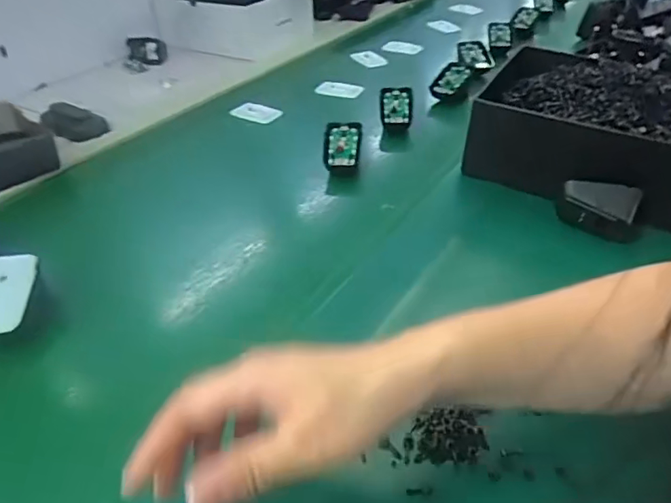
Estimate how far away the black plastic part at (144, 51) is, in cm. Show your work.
Edges: (128, 51), (167, 51)
Physical size ≈ 6.8 cm
Size in pixels = 167 - 128 = 39 px
Focal length ≈ 510 px
Distance = focal length × physical size / size in pixels = 510 × 6.8 / 39 = 88.9 cm
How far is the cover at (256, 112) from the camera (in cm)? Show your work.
Edges: (229, 112), (282, 113)
Physical size ≈ 7.6 cm
Size in pixels = √((282 - 229)² + (113 - 112)²) = 53 px
Distance = focal length × physical size / size in pixels = 510 × 7.6 / 53 = 73.1 cm
